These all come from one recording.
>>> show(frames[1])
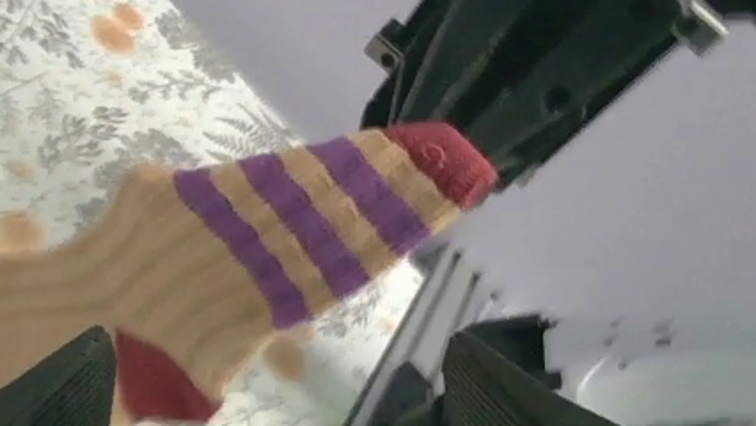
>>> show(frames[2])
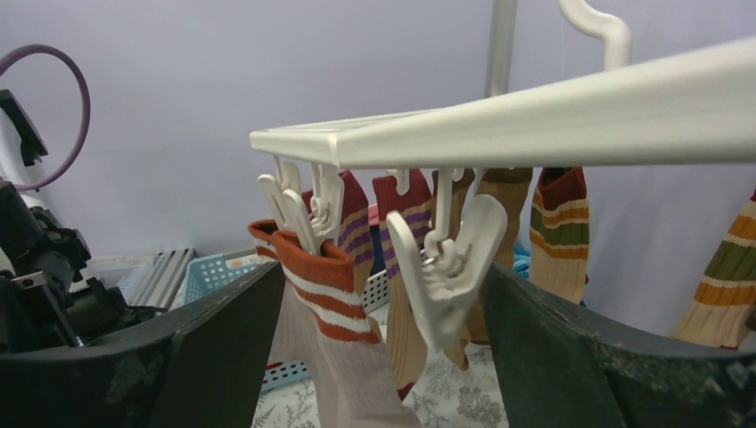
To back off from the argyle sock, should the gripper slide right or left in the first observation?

Right.

